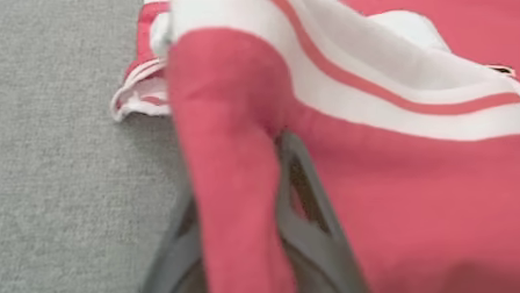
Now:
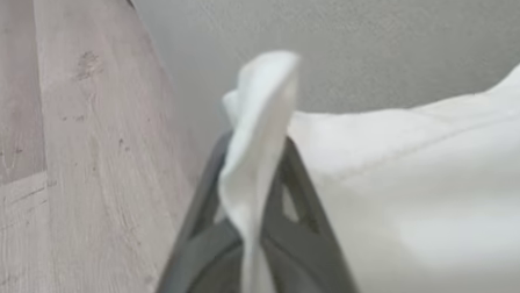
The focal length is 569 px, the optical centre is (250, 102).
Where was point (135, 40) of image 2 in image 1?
out of view
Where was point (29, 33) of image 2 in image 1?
out of view
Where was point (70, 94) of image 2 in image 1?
out of view
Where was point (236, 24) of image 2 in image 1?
out of view
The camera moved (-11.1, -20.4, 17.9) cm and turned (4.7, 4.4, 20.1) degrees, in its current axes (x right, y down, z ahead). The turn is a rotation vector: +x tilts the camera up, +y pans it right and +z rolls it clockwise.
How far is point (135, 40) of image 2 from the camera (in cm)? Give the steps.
In image 1: out of view, so can't triangulate
Depth ≈ 141.0 cm
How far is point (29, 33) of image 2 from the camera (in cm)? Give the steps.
In image 1: out of view, so can't triangulate
Depth ≈ 156.1 cm
